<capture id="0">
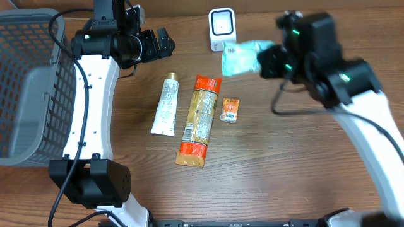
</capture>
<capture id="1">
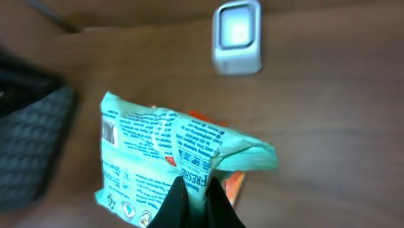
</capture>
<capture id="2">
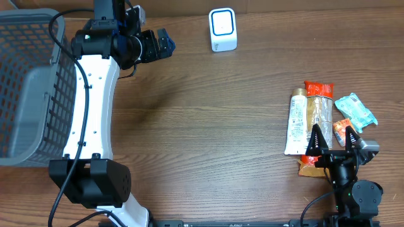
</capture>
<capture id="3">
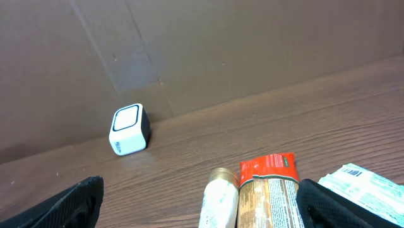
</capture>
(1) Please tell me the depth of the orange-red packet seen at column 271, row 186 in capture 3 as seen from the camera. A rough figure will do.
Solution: 11 in
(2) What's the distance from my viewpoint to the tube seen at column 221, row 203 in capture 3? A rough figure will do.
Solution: 10 in
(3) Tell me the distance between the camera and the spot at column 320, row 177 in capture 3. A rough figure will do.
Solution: 12 in
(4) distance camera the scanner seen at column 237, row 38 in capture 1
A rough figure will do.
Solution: 16 in
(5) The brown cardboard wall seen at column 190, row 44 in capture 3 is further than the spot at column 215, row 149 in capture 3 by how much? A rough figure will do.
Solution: 5 in
